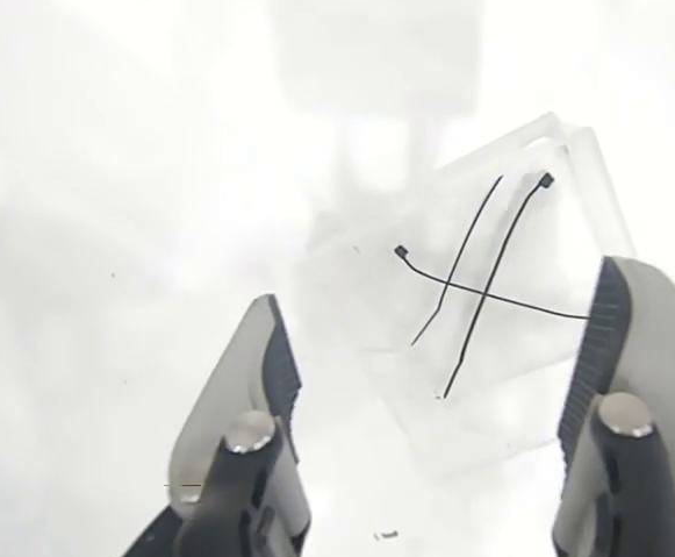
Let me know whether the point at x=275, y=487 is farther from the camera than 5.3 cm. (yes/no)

yes

